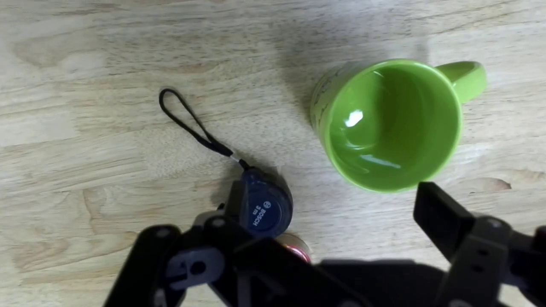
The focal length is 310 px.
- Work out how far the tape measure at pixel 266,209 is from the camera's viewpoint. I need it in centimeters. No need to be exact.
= 28
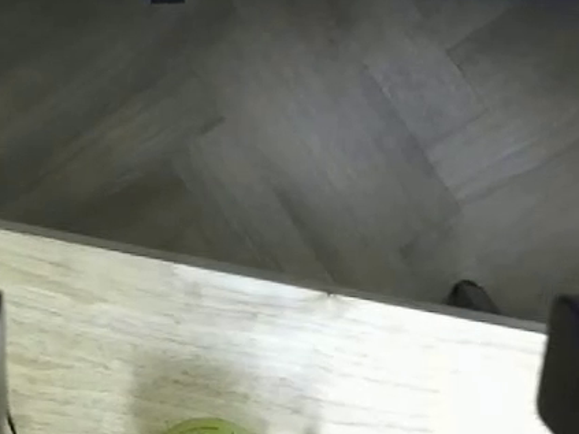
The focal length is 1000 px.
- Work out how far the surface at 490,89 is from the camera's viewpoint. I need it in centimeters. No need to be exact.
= 134
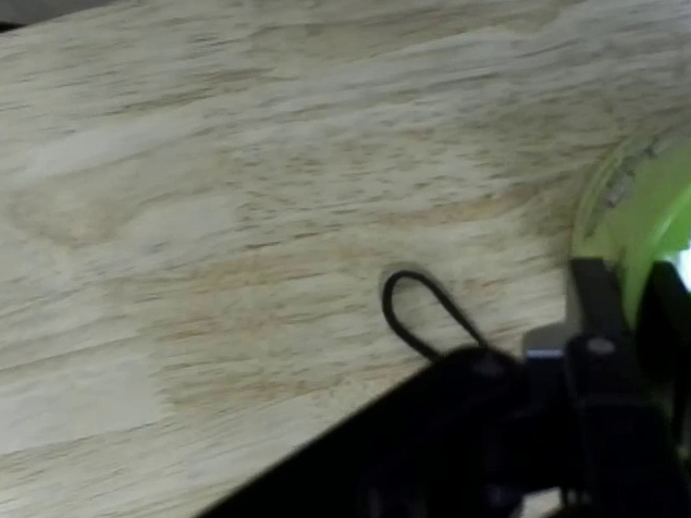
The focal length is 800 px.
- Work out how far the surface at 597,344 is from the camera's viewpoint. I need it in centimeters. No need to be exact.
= 12
